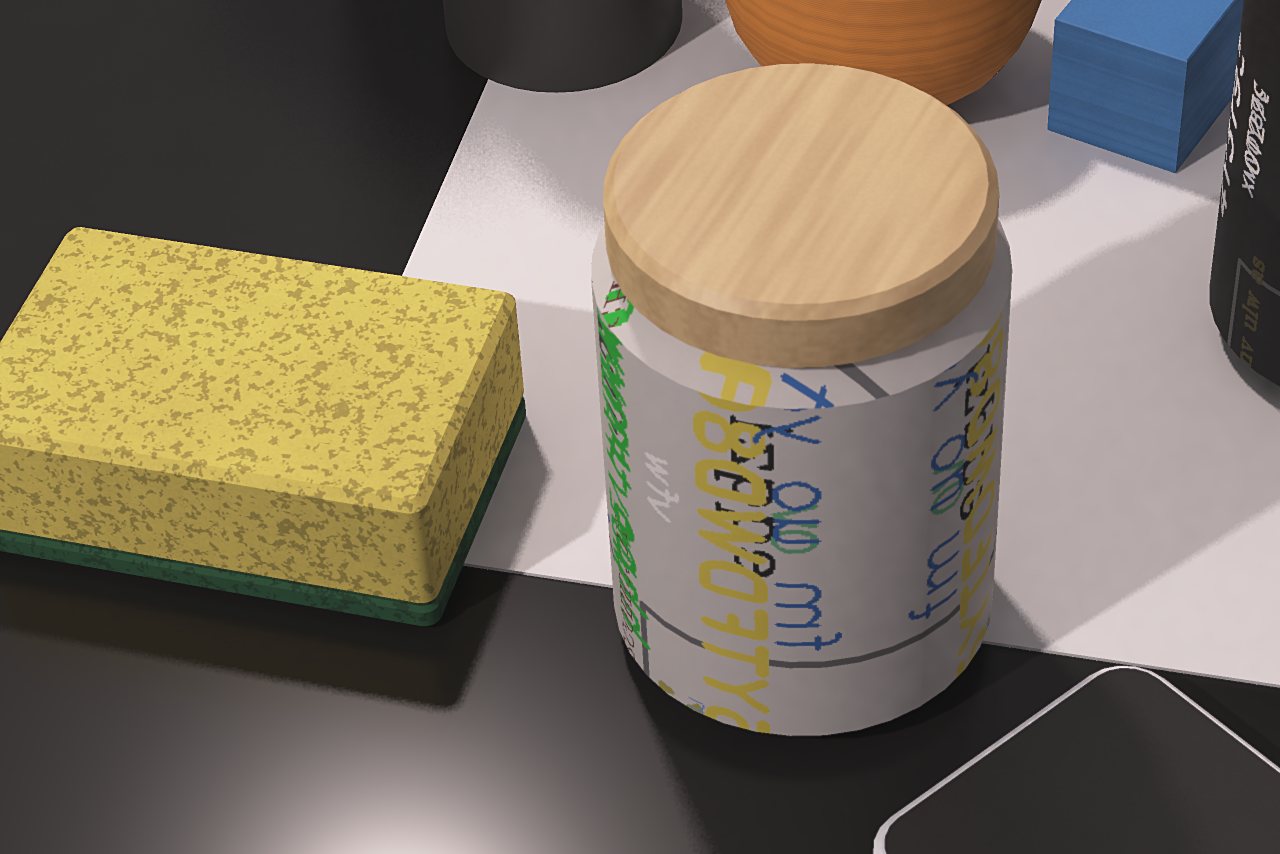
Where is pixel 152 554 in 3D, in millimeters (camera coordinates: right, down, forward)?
(-101, 26, 629)

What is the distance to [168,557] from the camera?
62.8 centimetres

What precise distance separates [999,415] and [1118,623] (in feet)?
0.234

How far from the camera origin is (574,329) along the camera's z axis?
685 millimetres

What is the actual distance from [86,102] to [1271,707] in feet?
1.092

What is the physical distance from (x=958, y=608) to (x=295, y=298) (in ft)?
0.520

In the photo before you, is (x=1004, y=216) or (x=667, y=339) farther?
(x=1004, y=216)

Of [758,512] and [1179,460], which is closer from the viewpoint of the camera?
[758,512]

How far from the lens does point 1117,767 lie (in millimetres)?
580

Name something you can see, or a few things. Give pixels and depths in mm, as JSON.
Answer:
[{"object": "jar", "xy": [802, 395], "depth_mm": 529}]

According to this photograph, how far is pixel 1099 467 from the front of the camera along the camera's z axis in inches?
25.49

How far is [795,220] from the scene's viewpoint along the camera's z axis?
0.534 metres

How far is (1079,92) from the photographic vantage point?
716 millimetres

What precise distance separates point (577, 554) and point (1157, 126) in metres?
0.181

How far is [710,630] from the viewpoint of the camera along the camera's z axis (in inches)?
22.69

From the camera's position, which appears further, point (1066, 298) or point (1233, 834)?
point (1066, 298)

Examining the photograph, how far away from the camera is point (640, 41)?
2.446ft

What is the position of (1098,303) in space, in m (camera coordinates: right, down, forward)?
(0.103, -0.028, 0.684)
